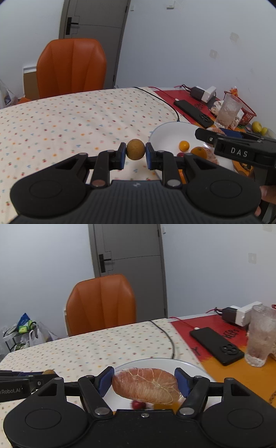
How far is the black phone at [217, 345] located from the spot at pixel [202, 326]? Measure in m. 0.124
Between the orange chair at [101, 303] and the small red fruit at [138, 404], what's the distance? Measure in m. 0.870
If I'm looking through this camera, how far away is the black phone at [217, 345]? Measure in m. 0.326
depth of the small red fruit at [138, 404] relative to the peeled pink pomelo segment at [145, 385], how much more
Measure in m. 0.070
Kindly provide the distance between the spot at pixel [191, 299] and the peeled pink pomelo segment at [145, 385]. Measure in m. 1.286
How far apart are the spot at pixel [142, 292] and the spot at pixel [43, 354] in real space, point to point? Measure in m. 1.602
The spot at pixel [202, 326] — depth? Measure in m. 0.437
